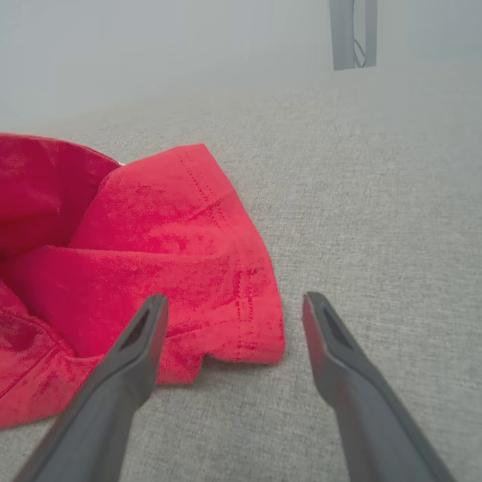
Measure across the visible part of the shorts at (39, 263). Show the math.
True size ~ 11.7 cm
Opposite edges: (39, 137), (39, 419)
Size in the image = 419 - 137 = 282 px
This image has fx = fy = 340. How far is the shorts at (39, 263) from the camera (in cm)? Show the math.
Distance from the camera = focal length * true size / size in the image = 340 * 11.7 / 282 = 14.1 cm
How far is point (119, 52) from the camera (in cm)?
66.3
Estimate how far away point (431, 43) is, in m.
0.511
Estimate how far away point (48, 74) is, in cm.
74.2
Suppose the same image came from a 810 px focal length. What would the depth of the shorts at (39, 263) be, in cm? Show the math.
Distance from the camera = focal length * true size / size in the image = 810 * 11.7 / 282 = 33.6 cm
